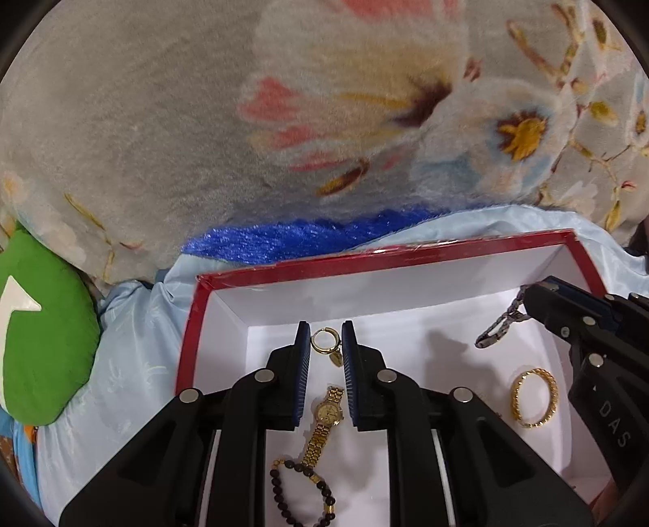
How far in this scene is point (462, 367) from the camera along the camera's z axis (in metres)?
0.182

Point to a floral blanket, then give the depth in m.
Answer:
(325, 101), 0.154 m

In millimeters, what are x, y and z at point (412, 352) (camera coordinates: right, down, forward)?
(77, 78, 199)

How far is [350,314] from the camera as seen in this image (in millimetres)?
220

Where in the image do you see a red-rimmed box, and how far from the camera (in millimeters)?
(284, 266), 165 millimeters

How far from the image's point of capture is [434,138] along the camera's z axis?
0.186 meters

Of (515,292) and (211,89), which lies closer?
(211,89)

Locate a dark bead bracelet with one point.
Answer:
[302,495]

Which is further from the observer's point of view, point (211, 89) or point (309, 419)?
point (309, 419)

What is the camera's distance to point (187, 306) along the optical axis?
25.4 centimetres

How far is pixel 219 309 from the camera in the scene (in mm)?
183

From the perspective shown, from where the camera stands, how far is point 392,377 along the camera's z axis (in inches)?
3.03

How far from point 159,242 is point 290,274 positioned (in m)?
0.191

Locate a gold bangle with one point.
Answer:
(536,397)

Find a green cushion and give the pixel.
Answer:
(49, 324)

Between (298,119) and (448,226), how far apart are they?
0.157 metres

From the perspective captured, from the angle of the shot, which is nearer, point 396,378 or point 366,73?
point 396,378

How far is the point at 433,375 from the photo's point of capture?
183mm

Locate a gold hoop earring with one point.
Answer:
[323, 341]

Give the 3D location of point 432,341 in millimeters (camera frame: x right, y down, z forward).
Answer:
(96, 70, 201)

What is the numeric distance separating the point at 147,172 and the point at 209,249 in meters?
0.112

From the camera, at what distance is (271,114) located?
0.159m

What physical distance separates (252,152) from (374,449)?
261mm
